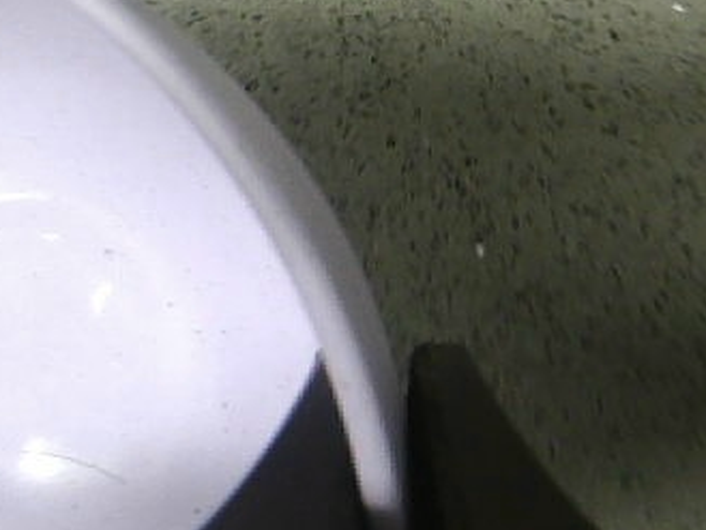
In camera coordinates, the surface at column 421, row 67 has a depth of 11 in.
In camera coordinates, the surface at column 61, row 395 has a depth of 7 in.
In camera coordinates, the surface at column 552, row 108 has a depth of 11 in.
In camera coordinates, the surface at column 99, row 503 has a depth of 7 in.
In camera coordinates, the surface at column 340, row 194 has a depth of 11 in.
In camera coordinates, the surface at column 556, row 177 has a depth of 11 in.
